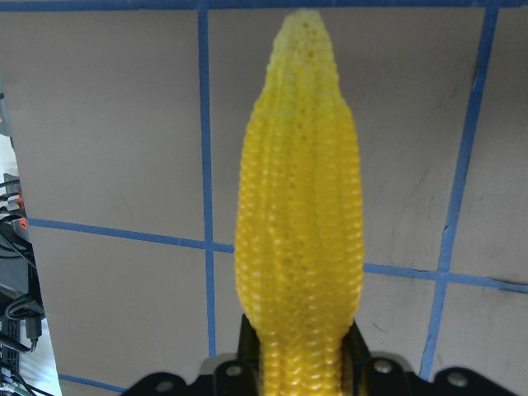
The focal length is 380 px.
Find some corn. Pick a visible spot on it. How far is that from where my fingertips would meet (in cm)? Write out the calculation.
Where the fingertips would meet: at (295, 336), depth ~ 16.0 cm
Corn: at (299, 222), depth ~ 12.7 cm
Forward = object depth - fingertip depth = 12.7 - 16.0 = -3.3 cm
Right of the fingertips ~ -0.1 cm
Down from the fingertips ~ -5.0 cm
Distance = sqrt(forward**2 + right**2 + down**2) = sqrt((-3.3)**2 + (-0.1)**2 + (-5.0)**2) = 6.0 cm
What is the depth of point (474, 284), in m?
0.36
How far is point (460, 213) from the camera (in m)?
0.34
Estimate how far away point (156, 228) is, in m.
0.43
